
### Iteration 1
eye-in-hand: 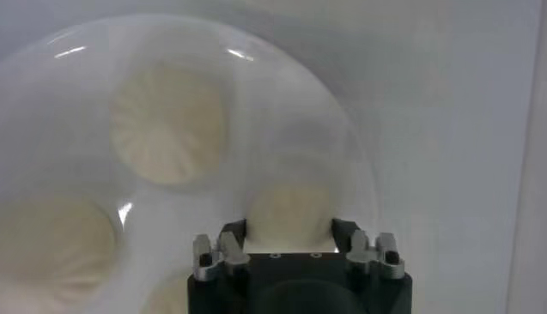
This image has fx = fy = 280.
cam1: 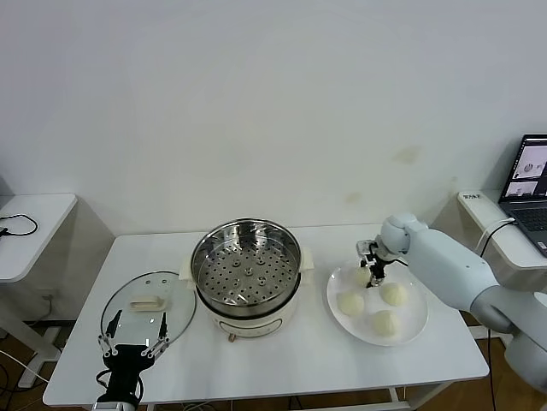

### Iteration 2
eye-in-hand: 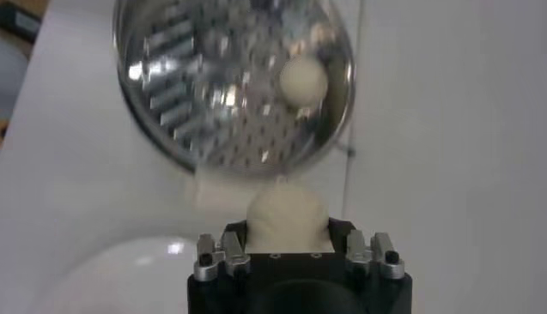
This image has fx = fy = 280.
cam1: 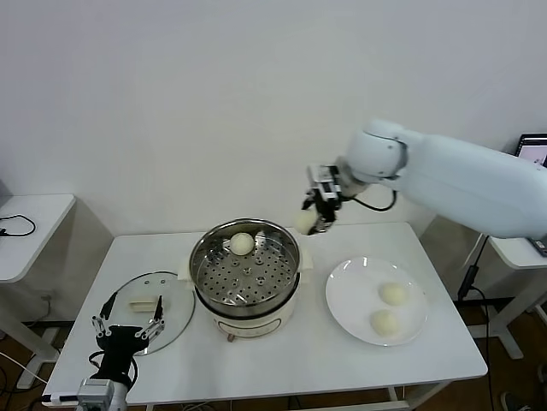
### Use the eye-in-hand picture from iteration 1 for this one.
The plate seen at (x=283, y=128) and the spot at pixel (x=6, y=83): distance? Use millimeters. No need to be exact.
I'd say 198 millimetres.

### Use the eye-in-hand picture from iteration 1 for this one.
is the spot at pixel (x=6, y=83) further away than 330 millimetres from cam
nope

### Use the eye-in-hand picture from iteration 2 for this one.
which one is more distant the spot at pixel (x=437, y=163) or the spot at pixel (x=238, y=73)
I think the spot at pixel (x=437, y=163).

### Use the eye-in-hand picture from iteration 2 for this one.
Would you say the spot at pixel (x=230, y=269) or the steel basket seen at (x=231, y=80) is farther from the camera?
The steel basket seen at (x=231, y=80) is the farther one.

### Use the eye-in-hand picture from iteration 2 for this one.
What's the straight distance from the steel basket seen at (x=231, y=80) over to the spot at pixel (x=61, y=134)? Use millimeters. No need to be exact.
It comes to 274 millimetres.

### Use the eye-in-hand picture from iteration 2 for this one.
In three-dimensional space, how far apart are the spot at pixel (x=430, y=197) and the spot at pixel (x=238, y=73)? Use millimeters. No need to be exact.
Around 478 millimetres.

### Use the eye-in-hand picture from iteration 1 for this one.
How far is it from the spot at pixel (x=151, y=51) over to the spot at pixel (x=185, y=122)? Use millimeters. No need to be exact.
The distance is about 54 millimetres.

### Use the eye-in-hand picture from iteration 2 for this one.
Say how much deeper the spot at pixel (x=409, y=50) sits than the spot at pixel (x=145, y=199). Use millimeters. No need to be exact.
My estimate is 198 millimetres.

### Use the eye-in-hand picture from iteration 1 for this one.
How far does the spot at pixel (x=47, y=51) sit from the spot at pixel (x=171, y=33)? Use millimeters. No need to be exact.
Best guess: 82 millimetres.

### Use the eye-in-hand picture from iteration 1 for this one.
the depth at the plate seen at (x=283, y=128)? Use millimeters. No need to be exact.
The camera is 226 millimetres from the plate seen at (x=283, y=128).

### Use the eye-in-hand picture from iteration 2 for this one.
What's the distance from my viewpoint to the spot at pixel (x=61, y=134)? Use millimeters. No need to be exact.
About 426 millimetres.

